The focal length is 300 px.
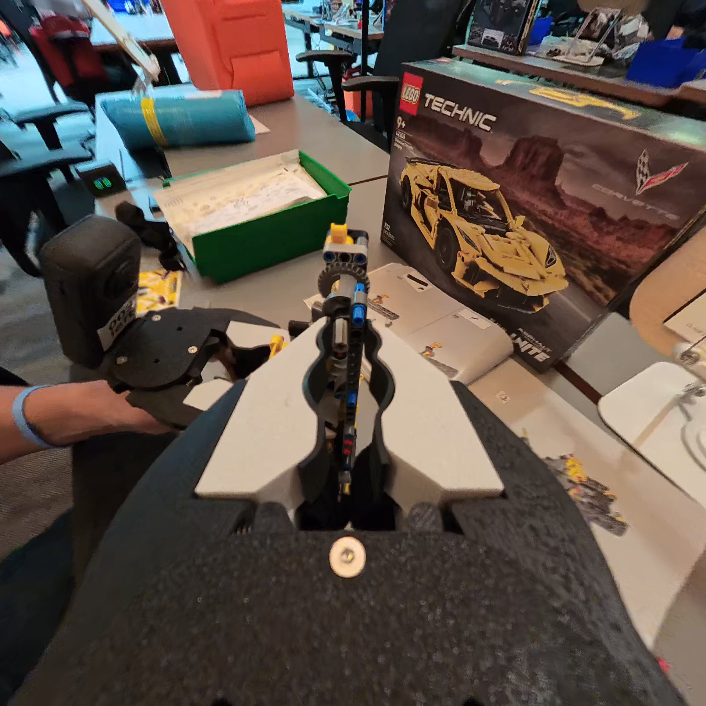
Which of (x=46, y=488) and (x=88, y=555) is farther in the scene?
(x=46, y=488)

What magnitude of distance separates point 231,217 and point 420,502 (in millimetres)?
557

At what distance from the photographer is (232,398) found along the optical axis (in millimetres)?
88

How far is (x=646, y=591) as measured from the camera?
0.265 meters

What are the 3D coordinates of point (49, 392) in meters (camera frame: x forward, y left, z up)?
(0.245, 0.251, -0.033)

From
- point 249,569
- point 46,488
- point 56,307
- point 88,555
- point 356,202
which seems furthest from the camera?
point 46,488

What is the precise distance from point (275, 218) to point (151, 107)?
0.696 m

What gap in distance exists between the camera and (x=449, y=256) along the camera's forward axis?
1.510ft

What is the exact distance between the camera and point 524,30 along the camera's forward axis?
4.783 feet

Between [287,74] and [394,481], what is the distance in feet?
4.982

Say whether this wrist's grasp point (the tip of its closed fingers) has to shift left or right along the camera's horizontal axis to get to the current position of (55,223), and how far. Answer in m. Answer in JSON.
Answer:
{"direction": "left", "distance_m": 0.916}

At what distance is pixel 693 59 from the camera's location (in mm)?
1078

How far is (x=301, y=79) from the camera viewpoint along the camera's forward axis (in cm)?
369.1

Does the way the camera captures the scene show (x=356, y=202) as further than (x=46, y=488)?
No

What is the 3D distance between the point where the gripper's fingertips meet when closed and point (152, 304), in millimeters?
483

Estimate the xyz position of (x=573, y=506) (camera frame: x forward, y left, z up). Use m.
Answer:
(0.061, -0.045, -0.031)

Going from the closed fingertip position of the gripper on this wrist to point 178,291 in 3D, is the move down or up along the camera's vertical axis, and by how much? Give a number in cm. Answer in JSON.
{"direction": "up", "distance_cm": 9.3}

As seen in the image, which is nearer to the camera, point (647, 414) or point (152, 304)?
point (647, 414)

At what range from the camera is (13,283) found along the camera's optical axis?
1.555 meters

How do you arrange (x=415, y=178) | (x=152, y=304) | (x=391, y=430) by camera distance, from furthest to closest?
(x=152, y=304)
(x=415, y=178)
(x=391, y=430)

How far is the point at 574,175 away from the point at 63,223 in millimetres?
1310

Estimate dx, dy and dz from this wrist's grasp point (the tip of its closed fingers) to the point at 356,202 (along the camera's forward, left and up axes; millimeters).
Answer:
(546, -10, 341)

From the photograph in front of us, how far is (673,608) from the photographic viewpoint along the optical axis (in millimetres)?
259

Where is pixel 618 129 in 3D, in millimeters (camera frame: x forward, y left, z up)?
(248, -223, 187)

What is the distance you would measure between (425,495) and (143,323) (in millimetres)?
235

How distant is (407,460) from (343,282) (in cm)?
10.1

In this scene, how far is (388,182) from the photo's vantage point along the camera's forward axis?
510 millimetres
